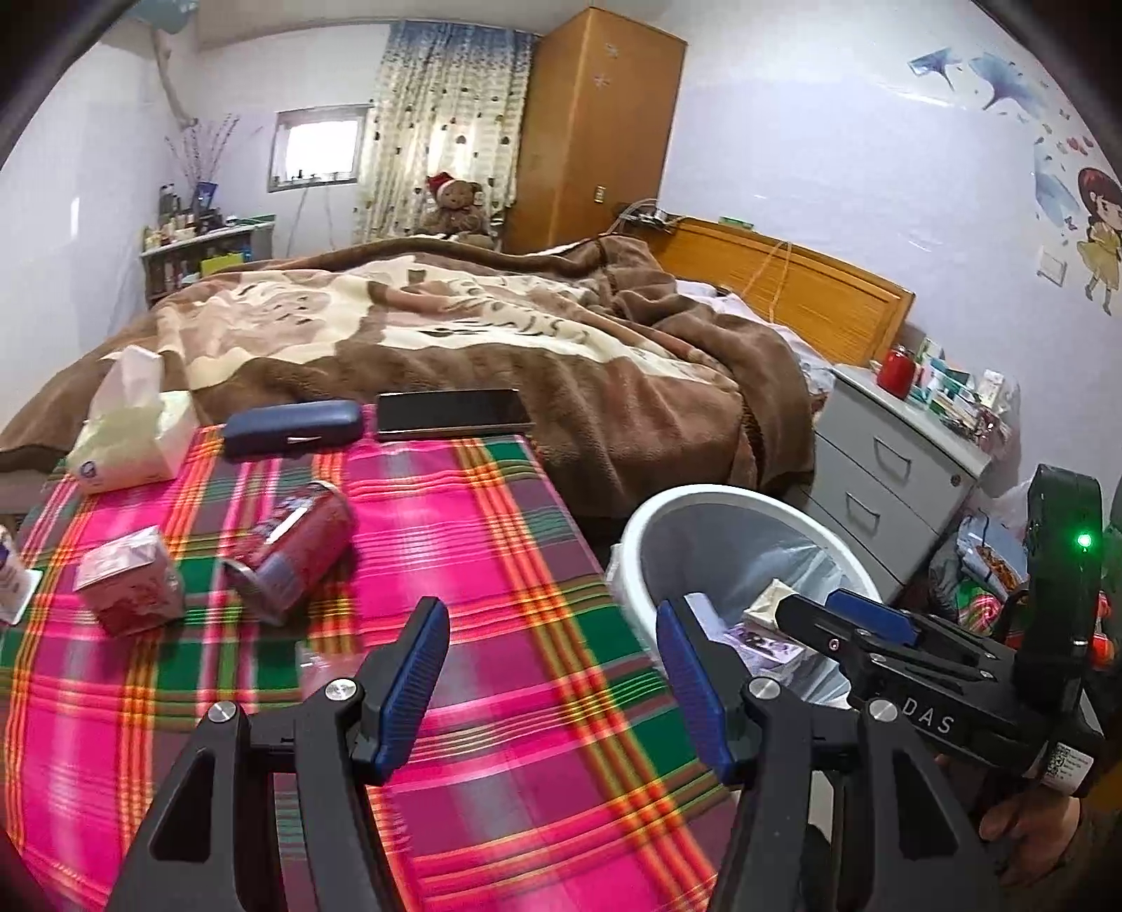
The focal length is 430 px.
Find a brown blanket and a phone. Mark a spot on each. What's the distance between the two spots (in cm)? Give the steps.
Brown blanket: at (491, 316), depth ~ 87.1 cm
Phone: at (453, 414), depth ~ 41.2 cm
Gap across the image ~ 30.5 cm
Depth gap = 87.1 - 41.2 = 45.9 cm
Straight-line distance = sqrt(gap across the image**2 + depth gap**2) = sqrt(30.5**2 + 45.9**2) = 55.1 cm
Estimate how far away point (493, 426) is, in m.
0.408
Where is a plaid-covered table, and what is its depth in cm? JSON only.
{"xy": [491, 562], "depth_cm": 28.3}
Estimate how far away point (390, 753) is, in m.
0.068
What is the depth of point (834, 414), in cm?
77.2
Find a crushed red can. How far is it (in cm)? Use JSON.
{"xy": [295, 555], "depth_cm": 20.6}
